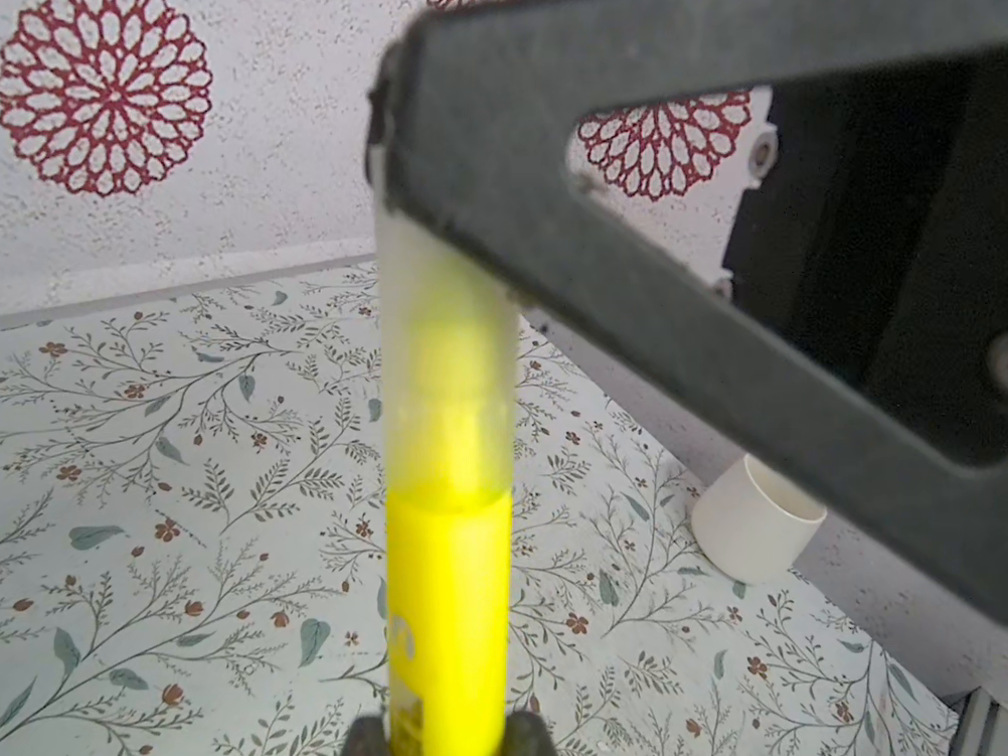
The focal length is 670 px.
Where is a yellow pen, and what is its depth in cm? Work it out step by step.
Pixel: (451, 605)
Opposite edges: (386, 599), (510, 598)
Apparent size = sqrt((510 - 386)**2 + (599 - 598)**2) = 124 px
Actual size ~ 1.5 cm
Distance = focal length * actual size / apparent size = 670 * 1.5 / 124 = 8.1 cm
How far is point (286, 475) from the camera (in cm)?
54.3
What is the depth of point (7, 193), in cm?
54.6
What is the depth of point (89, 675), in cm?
39.3
